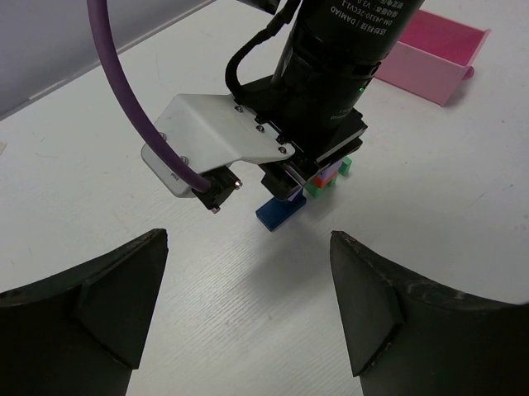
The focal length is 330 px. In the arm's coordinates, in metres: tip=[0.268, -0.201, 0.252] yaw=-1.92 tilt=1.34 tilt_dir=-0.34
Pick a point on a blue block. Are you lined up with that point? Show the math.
Blue block: at (276, 210)
Where the gripper would land if lowered straight down: (264, 309)
Error right in the picture: about 0.016 m
Error up in the picture: about 0.114 m
Picture right, in the arm's axes = (cos(yaw), sin(yaw)) = (cos(-1.92), sin(-1.92)) = (-0.342, -0.940)
Picture up, in the arm's axes = (-sin(yaw), cos(yaw)) = (0.940, -0.342)
Move = error right * picture right + error up * picture up = 0.016 * (-0.342, -0.940) + 0.114 * (0.940, -0.342) = (0.102, -0.054) m
New position = tip + move = (0.268, -0.201) + (0.102, -0.054) = (0.370, -0.255) m
Length of the move = sqrt(0.102^2 + (-0.054)^2) = 0.115 m
Lined up (within 0.02 m)? 0.115 >= 0.02, so no
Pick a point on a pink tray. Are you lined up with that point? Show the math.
Pink tray: at (440, 61)
Where the gripper would land if lowered straight down: (264, 309)
Error right in the picture: about 0.227 m
Error up in the picture: about 0.288 m
Picture right, in the arm's axes = (cos(yaw), sin(yaw)) = (cos(-1.92), sin(-1.92)) = (-0.342, -0.940)
Picture up, in the arm's axes = (-sin(yaw), cos(yaw)) = (0.940, -0.342)
Move = error right * picture right + error up * picture up = 0.227 * (-0.342, -0.940) + 0.288 * (0.940, -0.342) = (0.193, -0.312) m
New position = tip + move = (0.268, -0.201) + (0.193, -0.312) = (0.461, -0.513) m
Length of the move = sqrt(0.193^2 + (-0.312)^2) = 0.367 m
Lined up (within 0.02 m)? 0.367 >= 0.02, so no
